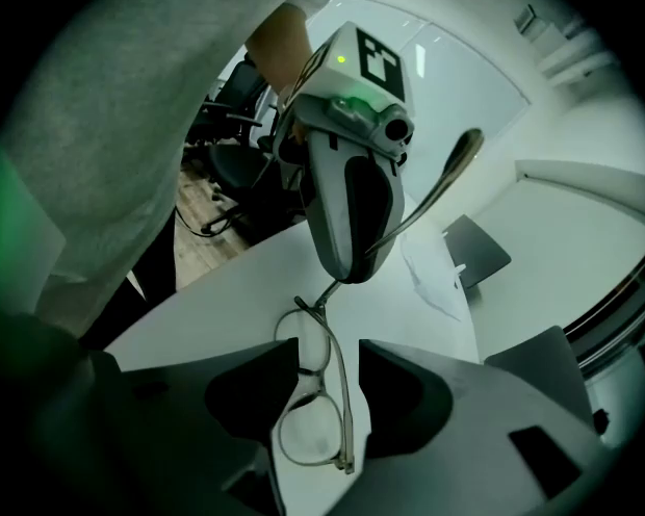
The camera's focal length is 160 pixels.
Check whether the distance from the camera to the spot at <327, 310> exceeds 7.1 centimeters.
yes
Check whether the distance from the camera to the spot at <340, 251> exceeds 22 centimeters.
no
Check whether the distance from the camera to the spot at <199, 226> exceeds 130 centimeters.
no
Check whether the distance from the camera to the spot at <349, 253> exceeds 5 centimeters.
yes
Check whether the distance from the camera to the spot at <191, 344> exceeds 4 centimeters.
yes
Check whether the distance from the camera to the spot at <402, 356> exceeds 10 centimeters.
no
